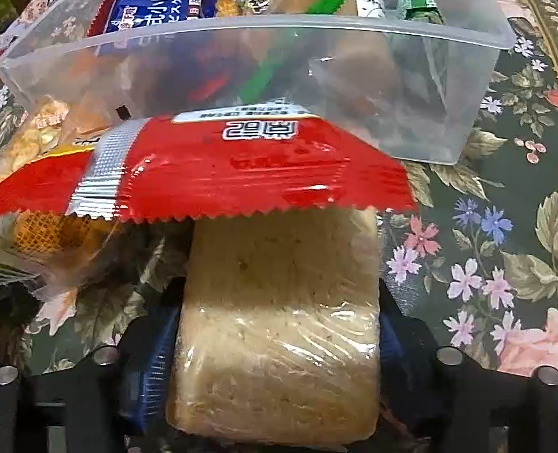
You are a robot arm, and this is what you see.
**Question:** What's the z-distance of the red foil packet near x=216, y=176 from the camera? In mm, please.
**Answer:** About 56 mm.

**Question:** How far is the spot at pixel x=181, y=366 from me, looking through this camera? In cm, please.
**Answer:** About 8.7 cm.

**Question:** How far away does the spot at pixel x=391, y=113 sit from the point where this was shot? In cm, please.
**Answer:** About 12.9 cm.

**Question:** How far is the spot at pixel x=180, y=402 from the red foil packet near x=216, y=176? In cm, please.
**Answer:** About 6.2 cm.

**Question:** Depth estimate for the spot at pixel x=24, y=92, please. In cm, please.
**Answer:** About 15.8 cm.

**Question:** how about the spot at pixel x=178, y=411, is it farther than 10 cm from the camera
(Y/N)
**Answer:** N.

